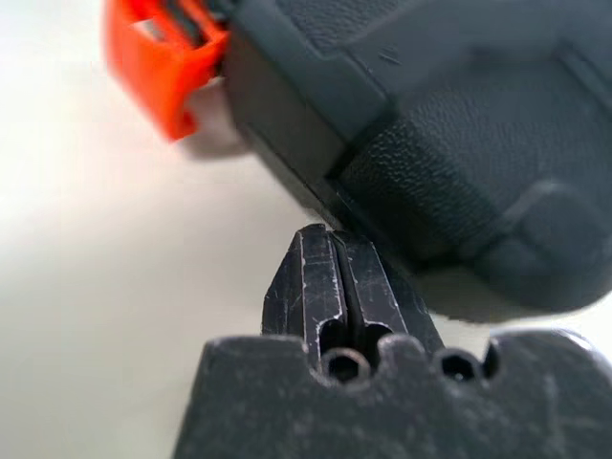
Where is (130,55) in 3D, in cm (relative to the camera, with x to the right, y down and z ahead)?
(-4.5, -4.6, 9.9)

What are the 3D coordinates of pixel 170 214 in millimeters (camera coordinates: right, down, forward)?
(-38, -4, 110)

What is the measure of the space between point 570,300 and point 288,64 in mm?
71

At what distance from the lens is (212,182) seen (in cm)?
11.3

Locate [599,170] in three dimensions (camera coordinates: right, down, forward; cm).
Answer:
(5.8, -1.1, 7.3)

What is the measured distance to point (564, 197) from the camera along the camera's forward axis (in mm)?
68

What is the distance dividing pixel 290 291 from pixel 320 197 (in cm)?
2.8

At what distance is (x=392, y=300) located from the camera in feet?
0.22

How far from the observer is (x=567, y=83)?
77 mm

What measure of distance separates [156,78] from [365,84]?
0.189 feet

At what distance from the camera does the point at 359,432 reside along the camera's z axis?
43mm

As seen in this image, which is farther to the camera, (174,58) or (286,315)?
(174,58)

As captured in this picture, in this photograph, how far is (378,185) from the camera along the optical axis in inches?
2.76

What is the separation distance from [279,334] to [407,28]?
6.2 centimetres

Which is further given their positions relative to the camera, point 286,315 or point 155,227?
point 155,227

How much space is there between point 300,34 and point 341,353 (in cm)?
5.7

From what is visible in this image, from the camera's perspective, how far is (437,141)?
0.07 metres

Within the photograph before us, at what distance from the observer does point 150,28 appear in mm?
92

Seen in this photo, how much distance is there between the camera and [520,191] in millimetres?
64

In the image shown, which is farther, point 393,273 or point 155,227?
point 155,227

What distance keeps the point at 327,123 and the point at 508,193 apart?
34mm
